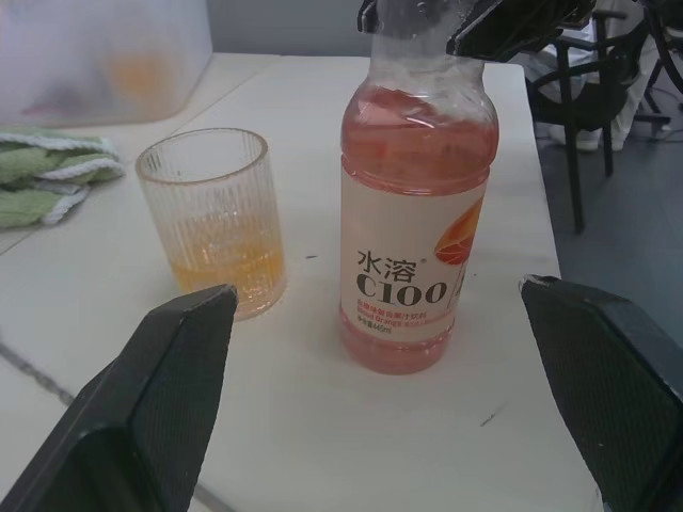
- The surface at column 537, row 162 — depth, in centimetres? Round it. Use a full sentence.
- The surface at column 537, row 162 appears at a camera distance of 39 centimetres.
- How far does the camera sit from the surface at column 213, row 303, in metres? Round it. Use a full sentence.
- The distance from the camera to the surface at column 213, row 303 is 0.09 metres.
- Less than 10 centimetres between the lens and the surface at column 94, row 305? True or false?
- false
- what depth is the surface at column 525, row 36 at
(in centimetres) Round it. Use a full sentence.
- Measured from the camera, the surface at column 525, row 36 is 14 centimetres away.
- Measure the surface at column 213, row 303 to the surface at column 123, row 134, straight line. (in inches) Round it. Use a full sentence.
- The surface at column 213, row 303 and the surface at column 123, row 134 are 18 inches apart.
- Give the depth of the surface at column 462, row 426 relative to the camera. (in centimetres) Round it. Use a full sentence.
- The distance between the lens and the surface at column 462, row 426 is 19 centimetres.
